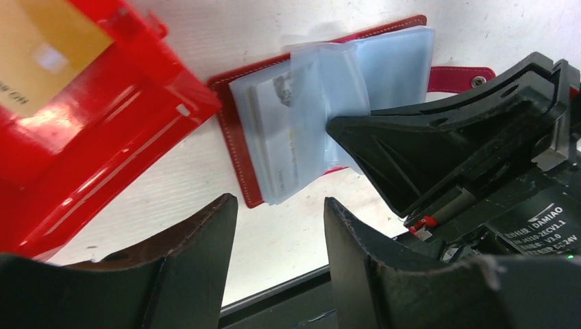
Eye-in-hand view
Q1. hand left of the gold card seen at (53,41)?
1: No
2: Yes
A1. 1

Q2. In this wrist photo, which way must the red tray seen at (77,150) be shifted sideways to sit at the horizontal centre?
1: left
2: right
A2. 2

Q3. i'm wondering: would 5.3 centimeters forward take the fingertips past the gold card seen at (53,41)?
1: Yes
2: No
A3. 1

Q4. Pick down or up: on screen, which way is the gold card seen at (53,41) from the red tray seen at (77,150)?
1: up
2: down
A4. 1

